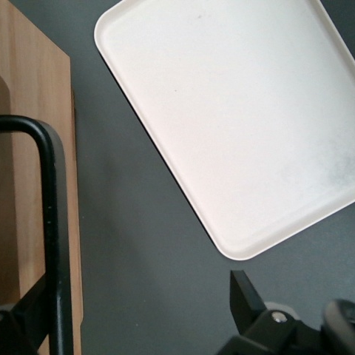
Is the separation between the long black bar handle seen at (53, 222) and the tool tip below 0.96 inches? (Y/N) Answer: N
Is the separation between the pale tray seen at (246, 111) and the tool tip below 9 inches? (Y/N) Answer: N
